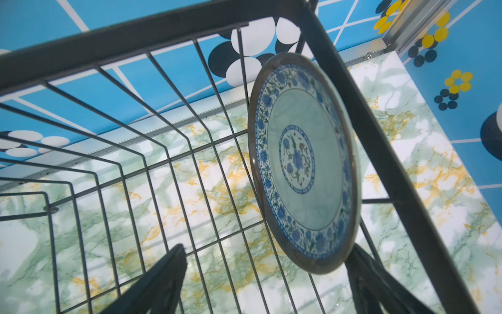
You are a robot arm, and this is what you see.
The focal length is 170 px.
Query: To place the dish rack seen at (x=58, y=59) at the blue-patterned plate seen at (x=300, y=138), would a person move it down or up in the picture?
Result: down
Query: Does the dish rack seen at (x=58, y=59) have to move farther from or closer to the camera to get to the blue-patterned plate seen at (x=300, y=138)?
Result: farther
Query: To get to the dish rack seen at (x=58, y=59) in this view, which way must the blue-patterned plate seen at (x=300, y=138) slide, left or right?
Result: left
